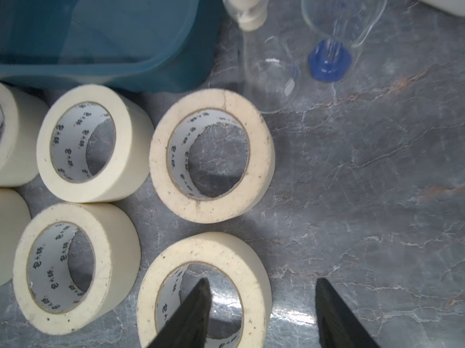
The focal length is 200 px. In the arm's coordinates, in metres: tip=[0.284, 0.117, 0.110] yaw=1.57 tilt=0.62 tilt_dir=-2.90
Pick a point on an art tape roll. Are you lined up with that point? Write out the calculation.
Art tape roll: at (56, 306)
Spot straight below the gripper: (280, 246)
Offset right in the image ≈ -0.224 m
Offset up in the image ≈ -0.059 m
Image right, in the arm's axes = (cos(yaw), sin(yaw)) = (cos(1.57), sin(1.57)) = (0.001, 1.000)
Image up, in the arm's axes = (-sin(yaw), cos(yaw)) = (-1.000, 0.001)
Move = offset right · image right + offset up · image up = -0.224 · (0.001, 1.000) + (-0.059) · (-1.000, 0.001) = (0.059, -0.224) m
Target = tip + move = (0.284, 0.117) + (0.059, -0.224) = (0.343, -0.107) m
Distance to move = √(0.059² + (-0.224)²) = 0.232 m
Lined up (within 0.02 m)? 0.232 ≥ 0.02, so no
